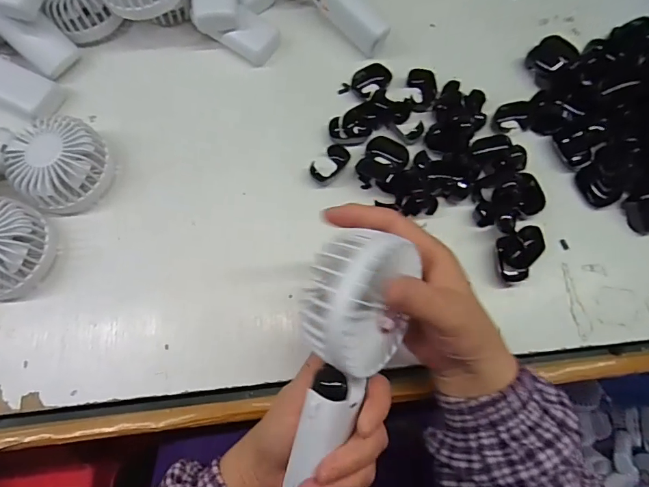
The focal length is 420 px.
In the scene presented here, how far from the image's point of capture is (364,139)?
1.398 feet

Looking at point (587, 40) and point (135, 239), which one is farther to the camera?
point (587, 40)

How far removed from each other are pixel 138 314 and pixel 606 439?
3.265ft

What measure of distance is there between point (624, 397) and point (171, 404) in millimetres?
1085

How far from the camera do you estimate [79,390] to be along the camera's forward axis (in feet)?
1.155

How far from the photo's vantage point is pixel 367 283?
226 mm

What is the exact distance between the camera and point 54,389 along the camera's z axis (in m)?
0.350

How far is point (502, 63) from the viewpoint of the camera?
46.8 cm

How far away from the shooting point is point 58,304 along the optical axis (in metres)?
0.373

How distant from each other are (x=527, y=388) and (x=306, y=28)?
418 millimetres

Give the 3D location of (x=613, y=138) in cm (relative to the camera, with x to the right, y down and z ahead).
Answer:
(27.8, -10.1, 42.0)

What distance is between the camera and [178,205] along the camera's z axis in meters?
0.411

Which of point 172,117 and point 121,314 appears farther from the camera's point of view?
point 172,117

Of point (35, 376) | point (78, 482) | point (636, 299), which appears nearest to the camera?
point (35, 376)

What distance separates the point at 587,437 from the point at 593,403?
9.1 centimetres

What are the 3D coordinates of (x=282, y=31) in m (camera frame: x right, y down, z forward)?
(-0.049, -0.240, 0.476)

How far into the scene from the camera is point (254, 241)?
0.402m

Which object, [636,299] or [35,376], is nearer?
[35,376]

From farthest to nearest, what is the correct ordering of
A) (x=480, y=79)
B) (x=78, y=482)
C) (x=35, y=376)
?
(x=78, y=482) > (x=480, y=79) > (x=35, y=376)

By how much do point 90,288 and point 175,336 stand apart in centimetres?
9.1

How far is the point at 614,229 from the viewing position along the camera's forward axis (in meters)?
0.420

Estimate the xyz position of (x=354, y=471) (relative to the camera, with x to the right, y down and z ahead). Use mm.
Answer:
(18, 144, 267)

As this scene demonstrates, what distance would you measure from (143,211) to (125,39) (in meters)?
0.208
